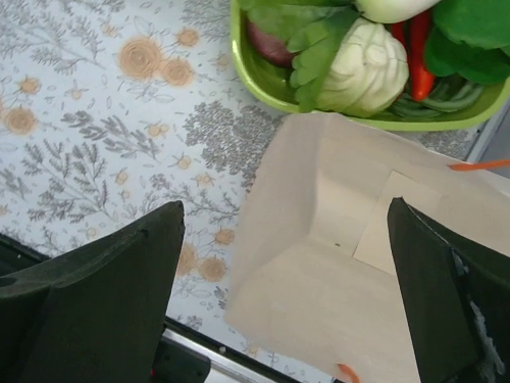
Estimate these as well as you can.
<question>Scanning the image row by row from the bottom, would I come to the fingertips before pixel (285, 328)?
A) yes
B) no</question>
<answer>B</answer>
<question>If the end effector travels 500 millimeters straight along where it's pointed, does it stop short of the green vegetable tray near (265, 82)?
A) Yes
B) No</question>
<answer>B</answer>
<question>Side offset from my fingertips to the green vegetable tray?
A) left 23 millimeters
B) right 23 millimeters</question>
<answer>A</answer>
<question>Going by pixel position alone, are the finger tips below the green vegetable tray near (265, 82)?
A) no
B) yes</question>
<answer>B</answer>
